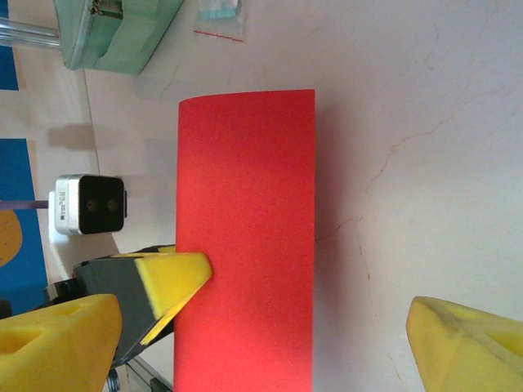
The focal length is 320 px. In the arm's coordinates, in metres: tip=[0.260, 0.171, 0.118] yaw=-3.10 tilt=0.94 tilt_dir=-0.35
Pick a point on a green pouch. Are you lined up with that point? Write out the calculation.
Green pouch: pixel (113, 36)
Where the gripper would land if lowered straight down: (433, 243)
Error right in the image ≈ -0.322 m
Error up in the image ≈ 0.166 m
Image right, in the arm's axes = (cos(yaw), sin(yaw)) = (cos(-3.10), sin(-3.10)) = (-0.999, -0.042)
Image up, in the arm's axes = (-sin(yaw), cos(yaw)) = (0.042, -0.999)
Move = error right × image right + error up × image up = -0.322 × (-0.999, -0.042) + 0.166 × (0.042, -0.999) = (0.329, -0.152) m
Goal = tip + move = (0.260, 0.171) + (0.329, -0.152) = (0.589, 0.019) m
Distance to move = √(0.329² + (-0.152)²) = 0.362 m
Lined up (within 0.02 m)? 0.362 ≥ 0.02, so no
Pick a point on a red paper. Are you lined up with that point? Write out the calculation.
Red paper: pixel (246, 204)
Where the gripper would land if lowered straight down: (433, 243)
Error right in the image ≈ -0.077 m
Error up in the image ≈ 0.015 m
Image right, in the arm's axes = (cos(yaw), sin(yaw)) = (cos(-3.10), sin(-3.10)) = (-0.999, -0.042)
Image up, in the arm's axes = (-sin(yaw), cos(yaw)) = (0.042, -0.999)
Move = error right × image right + error up × image up = -0.077 × (-0.999, -0.042) + 0.015 × (0.042, -0.999) = (0.078, -0.012) m
Goal = tip + move = (0.260, 0.171) + (0.078, -0.012) = (0.338, 0.159) m
Distance to move = √(0.078² + (-0.012)²) = 0.079 m
Lined up (within 0.02 m)? 0.079 ≥ 0.02, so no
